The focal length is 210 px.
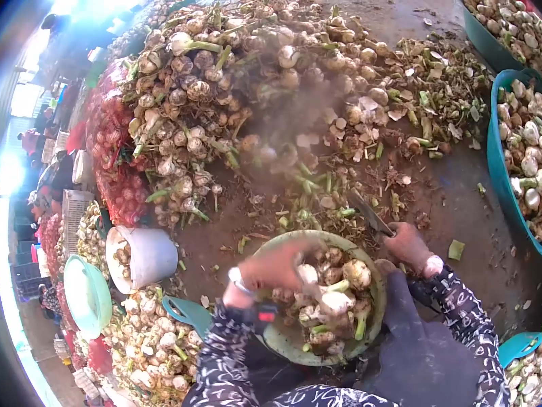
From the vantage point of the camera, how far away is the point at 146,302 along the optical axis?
525 mm

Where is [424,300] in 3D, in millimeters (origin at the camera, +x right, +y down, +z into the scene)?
(299, 190, 296)

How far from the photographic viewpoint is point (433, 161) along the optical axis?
0.42 meters

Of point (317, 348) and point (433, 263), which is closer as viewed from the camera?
point (433, 263)

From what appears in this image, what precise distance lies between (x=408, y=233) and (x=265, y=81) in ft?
1.52

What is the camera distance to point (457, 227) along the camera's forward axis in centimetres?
38.5

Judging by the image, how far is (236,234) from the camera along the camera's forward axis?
658 millimetres

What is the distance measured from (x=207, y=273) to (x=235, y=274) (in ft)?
1.47

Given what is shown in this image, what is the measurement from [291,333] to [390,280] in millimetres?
338

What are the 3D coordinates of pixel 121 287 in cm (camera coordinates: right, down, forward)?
(-58.7, 30.5, 60.1)

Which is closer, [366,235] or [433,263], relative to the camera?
[433,263]

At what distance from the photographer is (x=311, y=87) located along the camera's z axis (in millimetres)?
471

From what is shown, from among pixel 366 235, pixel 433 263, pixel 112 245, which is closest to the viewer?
pixel 433 263

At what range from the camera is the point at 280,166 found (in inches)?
23.49

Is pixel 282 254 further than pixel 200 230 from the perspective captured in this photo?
No

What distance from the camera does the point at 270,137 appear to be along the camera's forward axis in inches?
24.29

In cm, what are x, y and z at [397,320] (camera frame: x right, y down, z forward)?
(17.7, 16.6, 22.2)

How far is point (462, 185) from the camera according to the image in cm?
38.5

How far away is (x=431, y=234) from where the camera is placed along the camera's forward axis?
421 mm

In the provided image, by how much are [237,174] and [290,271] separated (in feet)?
1.39

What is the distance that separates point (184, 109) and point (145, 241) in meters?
0.46

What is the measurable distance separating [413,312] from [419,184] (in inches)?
14.84

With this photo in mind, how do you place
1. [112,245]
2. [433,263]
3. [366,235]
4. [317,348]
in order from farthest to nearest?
[112,245] → [366,235] → [317,348] → [433,263]
